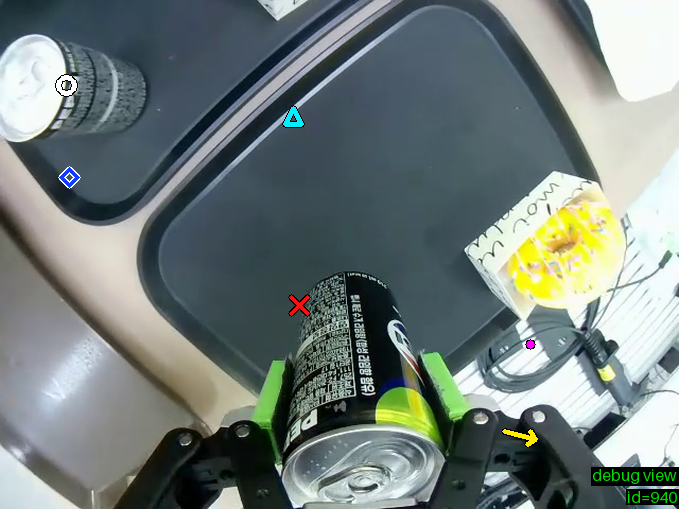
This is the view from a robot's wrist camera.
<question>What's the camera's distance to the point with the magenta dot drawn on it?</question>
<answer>Approximately 52.0 cm.</answer>
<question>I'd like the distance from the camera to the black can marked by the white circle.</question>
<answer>Maybe 12.8 cm.</answer>
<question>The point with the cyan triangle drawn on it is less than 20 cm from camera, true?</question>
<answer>no</answer>
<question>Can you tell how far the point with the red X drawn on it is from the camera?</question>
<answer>29.7 cm, roughly.</answer>
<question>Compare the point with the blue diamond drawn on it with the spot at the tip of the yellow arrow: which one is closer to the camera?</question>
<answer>Going with the spot at the tip of the yellow arrow.</answer>
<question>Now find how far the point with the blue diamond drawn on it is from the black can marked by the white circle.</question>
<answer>Estimated: 14.4 cm.</answer>
